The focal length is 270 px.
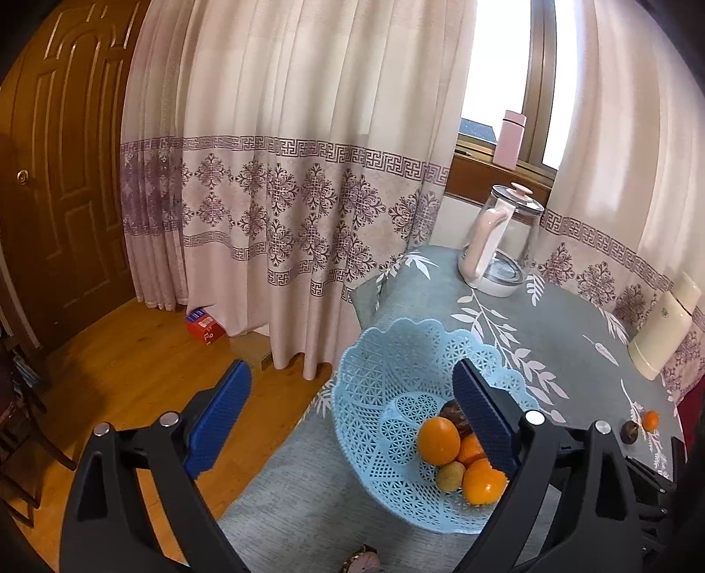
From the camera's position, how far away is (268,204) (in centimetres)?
74.5

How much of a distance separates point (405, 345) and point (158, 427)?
0.797ft

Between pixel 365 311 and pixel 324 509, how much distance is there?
1.743 feet

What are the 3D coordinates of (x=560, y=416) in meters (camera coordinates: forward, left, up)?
(0.247, -0.279, -0.169)

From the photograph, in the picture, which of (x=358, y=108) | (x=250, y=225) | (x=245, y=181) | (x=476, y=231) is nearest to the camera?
(x=476, y=231)

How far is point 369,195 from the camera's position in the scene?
2.168 ft

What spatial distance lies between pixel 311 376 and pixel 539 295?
87.7 cm

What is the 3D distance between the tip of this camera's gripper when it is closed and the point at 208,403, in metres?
0.072

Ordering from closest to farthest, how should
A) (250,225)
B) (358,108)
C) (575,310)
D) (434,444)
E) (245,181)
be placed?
(434,444)
(575,310)
(358,108)
(245,181)
(250,225)

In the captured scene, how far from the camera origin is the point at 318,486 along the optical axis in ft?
0.577

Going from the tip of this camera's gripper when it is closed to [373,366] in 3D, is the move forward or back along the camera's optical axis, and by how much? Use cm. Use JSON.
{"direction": "forward", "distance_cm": 11.9}

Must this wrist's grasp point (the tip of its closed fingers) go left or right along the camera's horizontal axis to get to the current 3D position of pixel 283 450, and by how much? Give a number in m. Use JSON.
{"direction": "left", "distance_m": 0.059}

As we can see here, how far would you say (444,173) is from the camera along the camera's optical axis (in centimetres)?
60.2

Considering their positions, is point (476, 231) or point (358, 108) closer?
point (476, 231)

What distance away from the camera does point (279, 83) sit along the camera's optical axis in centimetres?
61.5

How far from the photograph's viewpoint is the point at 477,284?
1.543 feet

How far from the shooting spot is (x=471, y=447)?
0.189 meters

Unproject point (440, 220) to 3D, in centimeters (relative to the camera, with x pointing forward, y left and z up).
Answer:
(69.8, -25.0, 18.9)

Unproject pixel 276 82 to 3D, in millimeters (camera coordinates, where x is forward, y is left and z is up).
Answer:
(632, 227, 636)

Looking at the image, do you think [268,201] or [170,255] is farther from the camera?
[170,255]

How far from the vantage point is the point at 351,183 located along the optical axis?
2.251 ft

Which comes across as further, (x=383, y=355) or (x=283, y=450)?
(x=383, y=355)

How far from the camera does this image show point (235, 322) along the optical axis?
114.4 centimetres

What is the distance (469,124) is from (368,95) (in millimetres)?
337

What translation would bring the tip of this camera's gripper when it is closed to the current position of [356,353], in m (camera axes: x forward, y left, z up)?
(0.098, -0.006, -0.020)

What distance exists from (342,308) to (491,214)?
0.589 m

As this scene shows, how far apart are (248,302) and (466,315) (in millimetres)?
884
